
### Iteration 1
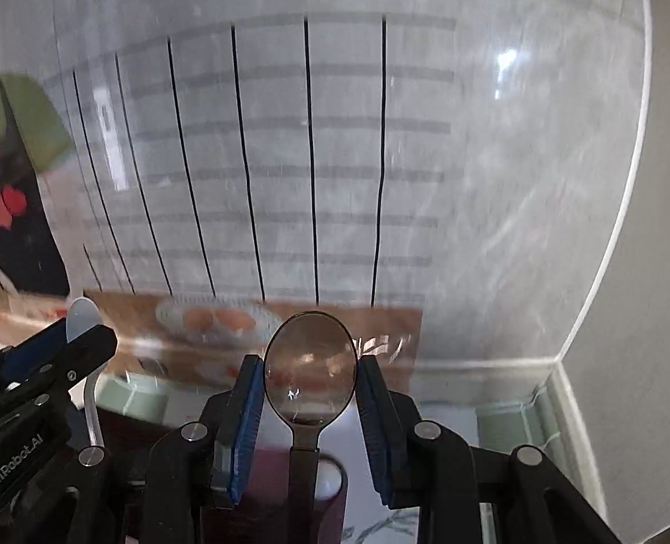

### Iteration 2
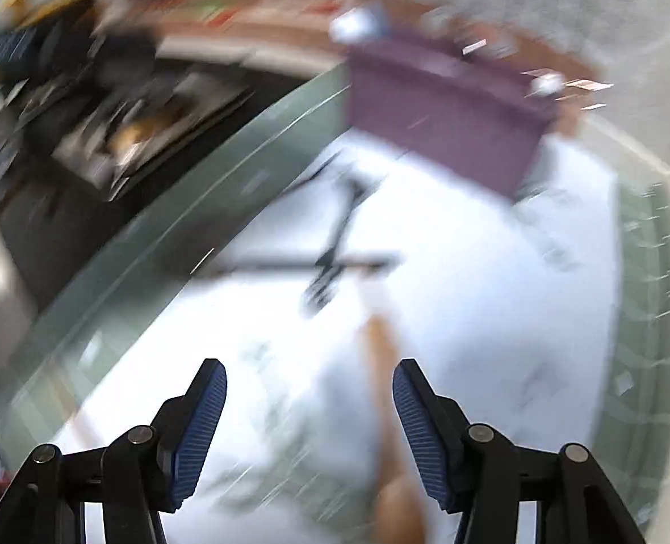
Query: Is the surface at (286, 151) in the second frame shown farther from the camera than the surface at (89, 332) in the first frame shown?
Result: Yes
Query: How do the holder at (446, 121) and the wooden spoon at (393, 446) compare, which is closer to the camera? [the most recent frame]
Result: The wooden spoon
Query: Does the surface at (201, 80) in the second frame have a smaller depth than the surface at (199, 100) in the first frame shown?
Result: No
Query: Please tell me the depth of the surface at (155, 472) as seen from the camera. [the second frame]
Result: Roughly 58mm
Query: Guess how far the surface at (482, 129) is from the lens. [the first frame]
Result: Roughly 178mm
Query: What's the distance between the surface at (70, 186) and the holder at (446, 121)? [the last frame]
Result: Roughly 371mm
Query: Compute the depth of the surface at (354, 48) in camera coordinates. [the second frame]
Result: Roughly 239mm
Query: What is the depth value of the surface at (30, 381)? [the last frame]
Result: Roughly 173mm
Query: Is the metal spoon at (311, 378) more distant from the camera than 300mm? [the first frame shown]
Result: No
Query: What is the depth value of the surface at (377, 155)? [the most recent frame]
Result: Roughly 309mm
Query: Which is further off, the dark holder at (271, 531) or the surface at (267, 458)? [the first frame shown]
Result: The surface at (267, 458)
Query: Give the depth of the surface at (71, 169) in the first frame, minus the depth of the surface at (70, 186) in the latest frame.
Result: -79mm
